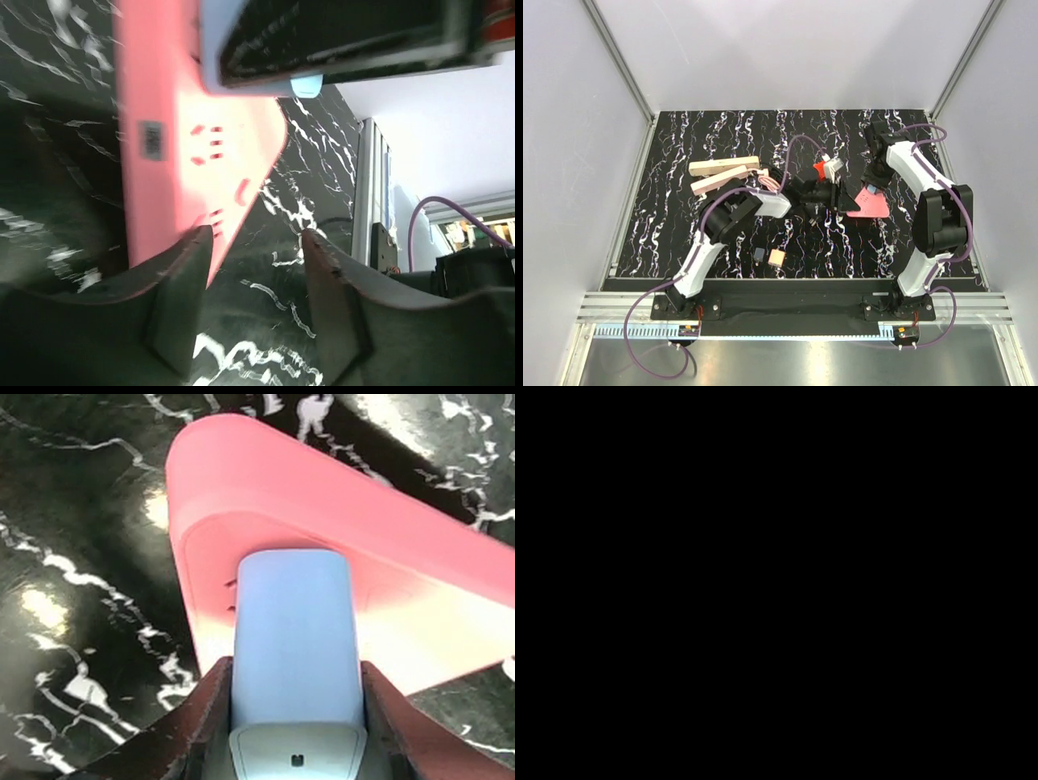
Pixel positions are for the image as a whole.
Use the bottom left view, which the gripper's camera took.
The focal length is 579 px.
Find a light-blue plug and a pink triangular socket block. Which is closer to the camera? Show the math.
Light-blue plug: pixel (296, 637), depth: about 12.4 cm
Pink triangular socket block: pixel (417, 571), depth: about 15.5 cm
Comparison: 12.4 < 15.5
Answer: light-blue plug
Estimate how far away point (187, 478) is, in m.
0.141
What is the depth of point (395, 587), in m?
0.157
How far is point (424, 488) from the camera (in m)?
0.215
